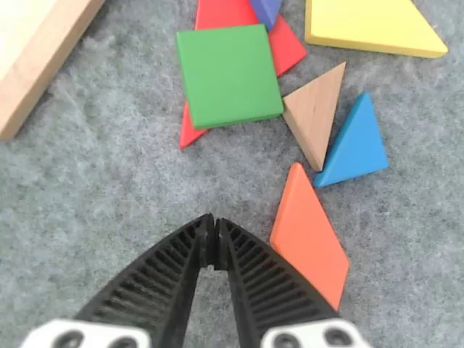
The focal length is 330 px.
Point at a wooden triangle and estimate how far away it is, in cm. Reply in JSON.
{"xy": [318, 108], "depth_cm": 13.6}
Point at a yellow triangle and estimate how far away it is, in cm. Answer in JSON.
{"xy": [366, 25], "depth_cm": 14.5}
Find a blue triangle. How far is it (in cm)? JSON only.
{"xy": [355, 141], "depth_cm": 14.0}
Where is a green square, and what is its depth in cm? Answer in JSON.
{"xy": [228, 72], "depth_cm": 12.3}
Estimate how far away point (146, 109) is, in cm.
13.2
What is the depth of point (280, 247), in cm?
13.1
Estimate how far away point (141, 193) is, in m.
0.13
